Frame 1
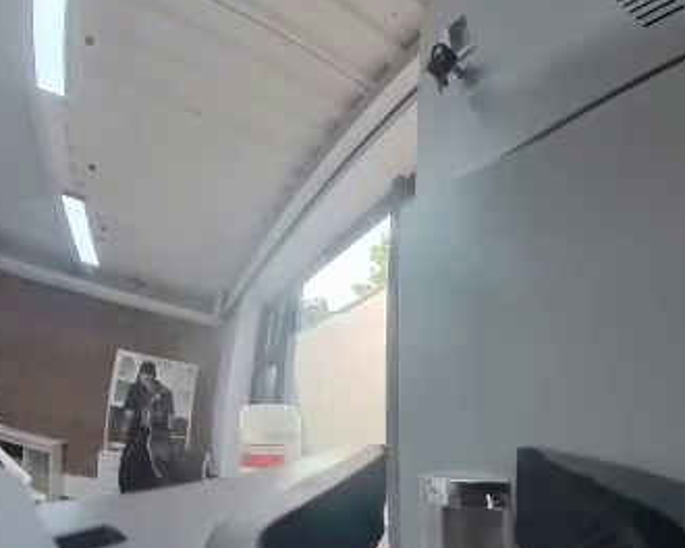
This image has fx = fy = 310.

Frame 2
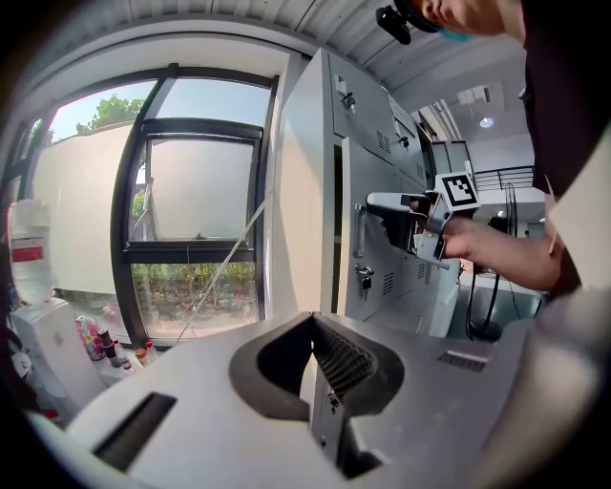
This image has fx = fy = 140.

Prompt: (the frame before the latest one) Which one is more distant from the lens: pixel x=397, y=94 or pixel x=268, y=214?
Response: Pixel x=268, y=214

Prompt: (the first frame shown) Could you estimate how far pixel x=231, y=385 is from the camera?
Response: ~3.45 metres

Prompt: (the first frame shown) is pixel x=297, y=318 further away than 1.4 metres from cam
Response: Yep

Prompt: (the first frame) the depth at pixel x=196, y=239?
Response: ~3.30 metres

